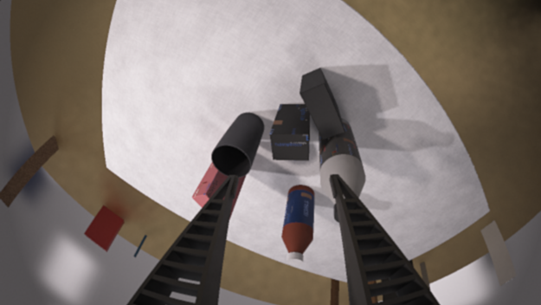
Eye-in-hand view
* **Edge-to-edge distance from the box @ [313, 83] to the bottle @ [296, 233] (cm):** 17 centimetres
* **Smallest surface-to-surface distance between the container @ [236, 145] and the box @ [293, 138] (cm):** 3 centimetres
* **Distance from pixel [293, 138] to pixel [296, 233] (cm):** 18 centimetres
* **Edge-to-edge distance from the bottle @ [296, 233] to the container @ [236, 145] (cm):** 14 centimetres
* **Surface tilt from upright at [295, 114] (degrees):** 0°
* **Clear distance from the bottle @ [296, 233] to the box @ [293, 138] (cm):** 14 centimetres
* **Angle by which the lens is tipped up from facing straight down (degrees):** 38°
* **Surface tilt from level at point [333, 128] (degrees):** 0°
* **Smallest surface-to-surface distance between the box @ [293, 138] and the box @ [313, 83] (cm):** 1 centimetre
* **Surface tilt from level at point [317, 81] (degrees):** 90°
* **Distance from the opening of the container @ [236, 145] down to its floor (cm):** 10 centimetres
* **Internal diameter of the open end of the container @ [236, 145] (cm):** 6 centimetres
